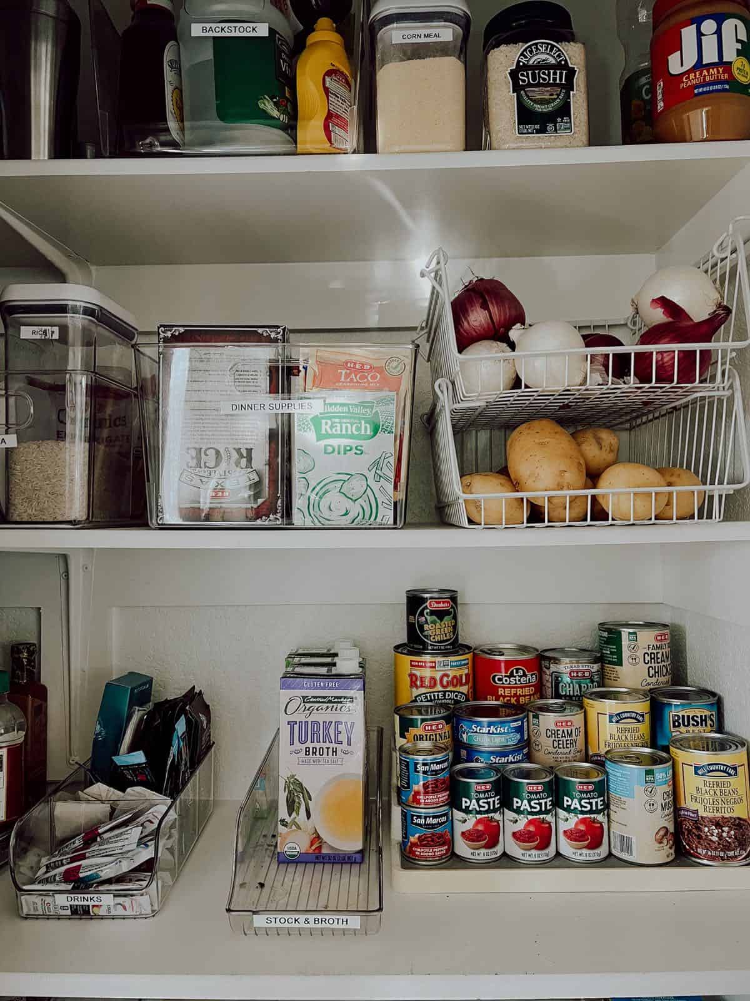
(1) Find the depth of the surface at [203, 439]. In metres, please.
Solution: 1.076 metres
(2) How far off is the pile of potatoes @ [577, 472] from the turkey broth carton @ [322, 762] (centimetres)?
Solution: 40.5 centimetres
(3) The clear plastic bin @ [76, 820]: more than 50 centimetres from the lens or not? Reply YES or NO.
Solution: YES
